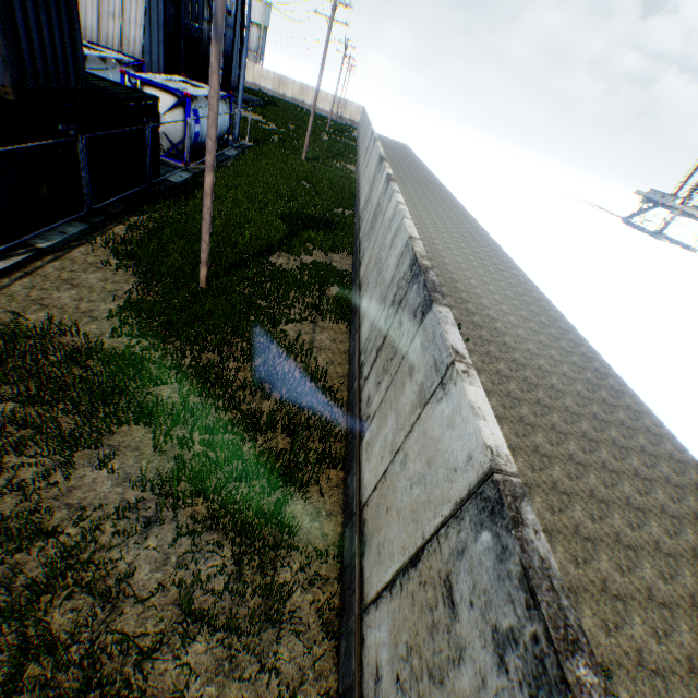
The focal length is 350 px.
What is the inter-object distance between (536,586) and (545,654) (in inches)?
11.0

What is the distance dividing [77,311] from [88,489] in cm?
451

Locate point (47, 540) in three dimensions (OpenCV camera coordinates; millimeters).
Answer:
(-3844, 2440, 4449)

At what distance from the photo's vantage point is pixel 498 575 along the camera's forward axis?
2.12 m

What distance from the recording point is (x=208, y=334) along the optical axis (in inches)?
324

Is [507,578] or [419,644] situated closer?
[507,578]

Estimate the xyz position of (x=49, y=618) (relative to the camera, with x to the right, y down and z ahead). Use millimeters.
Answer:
(-3358, 3027, 3914)

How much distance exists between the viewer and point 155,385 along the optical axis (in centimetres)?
671

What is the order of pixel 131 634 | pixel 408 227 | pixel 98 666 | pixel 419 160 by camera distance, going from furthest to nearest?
1. pixel 419 160
2. pixel 408 227
3. pixel 131 634
4. pixel 98 666

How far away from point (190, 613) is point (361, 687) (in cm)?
218

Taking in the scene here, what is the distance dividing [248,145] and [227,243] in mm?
17972

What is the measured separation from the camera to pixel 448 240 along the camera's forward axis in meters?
22.2

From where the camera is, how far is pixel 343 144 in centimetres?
4125

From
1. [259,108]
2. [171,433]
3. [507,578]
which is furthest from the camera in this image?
[259,108]

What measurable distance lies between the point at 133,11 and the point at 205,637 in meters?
36.0

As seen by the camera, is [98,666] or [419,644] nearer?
[419,644]

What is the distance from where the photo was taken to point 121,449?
5.62m

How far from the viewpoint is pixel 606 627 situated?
18.8ft

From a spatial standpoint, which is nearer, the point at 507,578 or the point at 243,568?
the point at 507,578

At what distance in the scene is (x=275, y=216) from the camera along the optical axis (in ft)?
47.6

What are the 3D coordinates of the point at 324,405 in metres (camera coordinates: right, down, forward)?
(-0.52, 1.20, 7.43)

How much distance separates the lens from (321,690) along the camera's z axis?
13.5 ft

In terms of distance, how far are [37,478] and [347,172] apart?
29.5 metres
